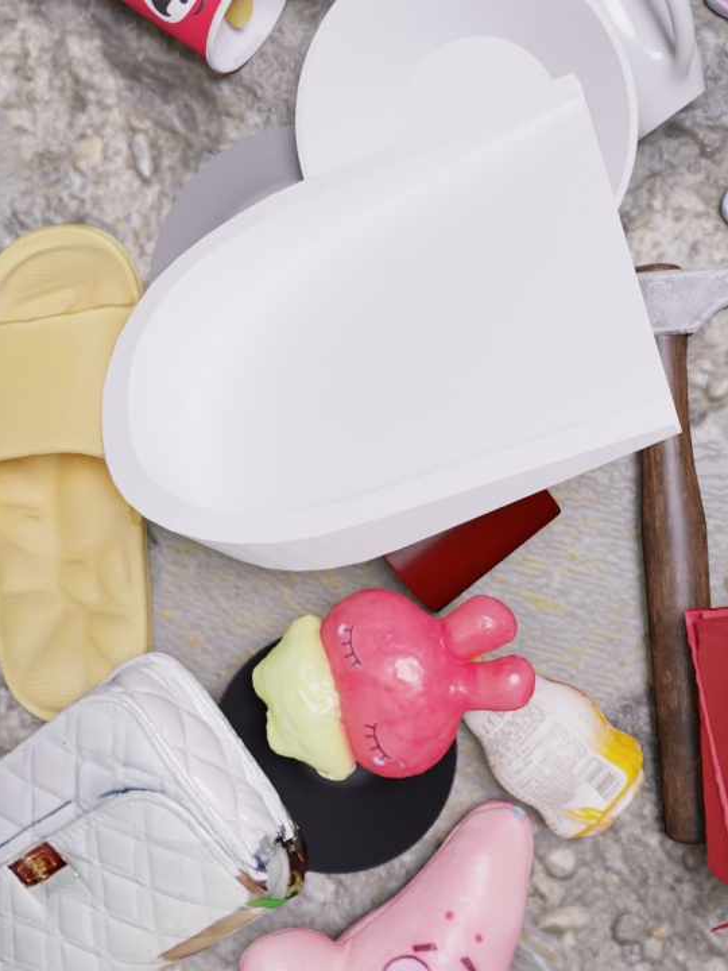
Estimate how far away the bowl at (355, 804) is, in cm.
64.2
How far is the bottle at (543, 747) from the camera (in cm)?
63.2
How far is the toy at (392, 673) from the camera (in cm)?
59.0
